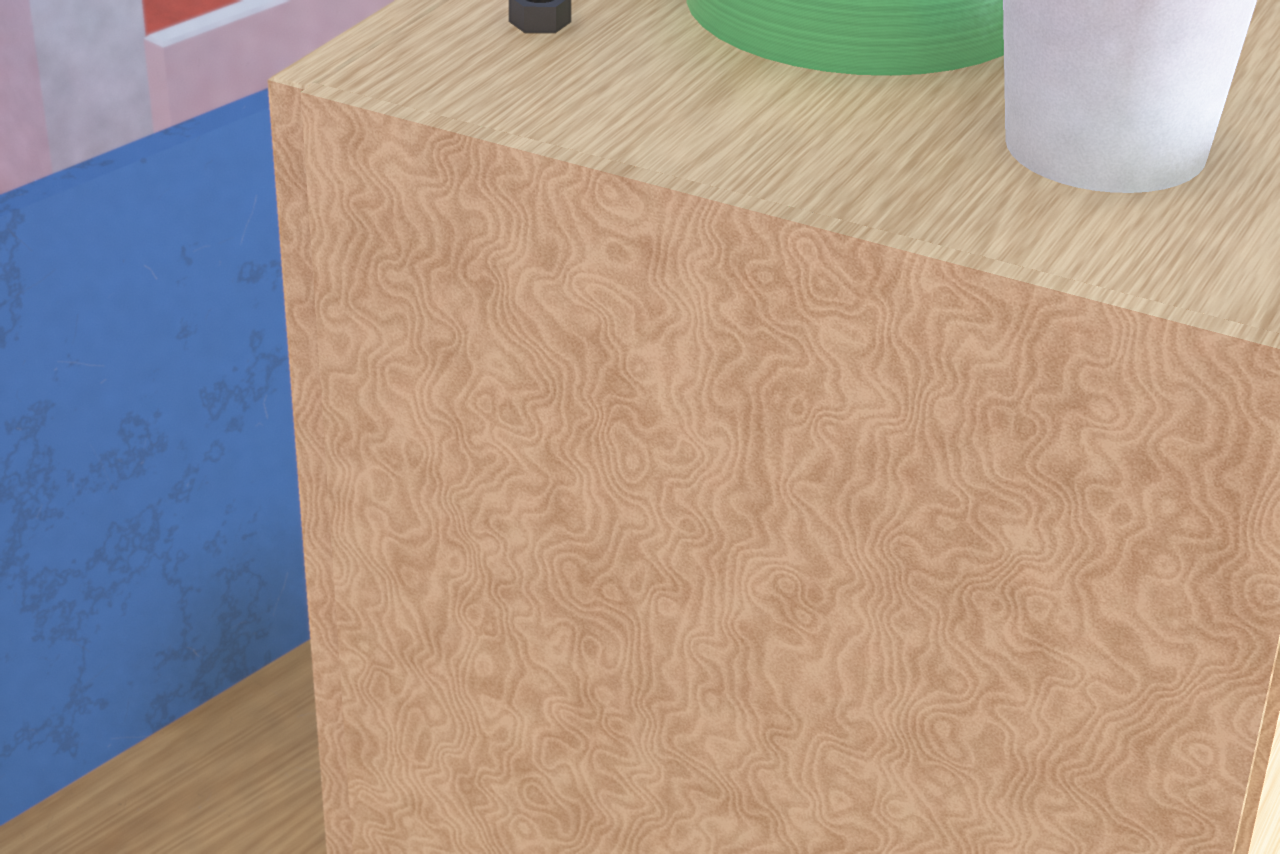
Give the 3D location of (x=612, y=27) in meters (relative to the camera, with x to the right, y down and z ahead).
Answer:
(-0.008, -0.118, 0.680)

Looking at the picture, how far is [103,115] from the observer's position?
9.113 ft

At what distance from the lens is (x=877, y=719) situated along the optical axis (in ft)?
2.13

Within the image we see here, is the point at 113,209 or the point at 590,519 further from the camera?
the point at 113,209

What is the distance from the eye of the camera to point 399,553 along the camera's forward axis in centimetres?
71.0

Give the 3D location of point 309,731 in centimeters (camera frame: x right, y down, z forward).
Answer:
(-19.8, 18.3, 138.5)

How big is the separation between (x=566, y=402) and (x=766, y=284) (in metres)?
0.08

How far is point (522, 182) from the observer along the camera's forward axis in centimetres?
61.6

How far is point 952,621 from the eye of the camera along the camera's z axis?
0.62 metres

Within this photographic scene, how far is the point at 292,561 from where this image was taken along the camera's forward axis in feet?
4.65

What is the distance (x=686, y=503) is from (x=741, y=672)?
56 mm

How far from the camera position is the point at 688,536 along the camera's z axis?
2.128 feet

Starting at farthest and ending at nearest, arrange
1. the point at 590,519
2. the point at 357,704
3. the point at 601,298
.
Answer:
the point at 357,704, the point at 590,519, the point at 601,298

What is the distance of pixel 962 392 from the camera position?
0.58 metres

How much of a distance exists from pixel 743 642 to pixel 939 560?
0.07 meters

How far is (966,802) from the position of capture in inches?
25.48

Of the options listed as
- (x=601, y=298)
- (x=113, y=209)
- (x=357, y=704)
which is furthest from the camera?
(x=113, y=209)

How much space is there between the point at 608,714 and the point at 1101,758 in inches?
6.17

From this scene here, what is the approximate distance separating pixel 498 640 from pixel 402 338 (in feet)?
0.34

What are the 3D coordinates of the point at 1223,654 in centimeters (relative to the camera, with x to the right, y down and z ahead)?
(14.7, 5.7, 58.1)

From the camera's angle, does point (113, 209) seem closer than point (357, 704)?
No

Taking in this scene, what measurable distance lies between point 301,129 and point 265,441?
2.374 feet
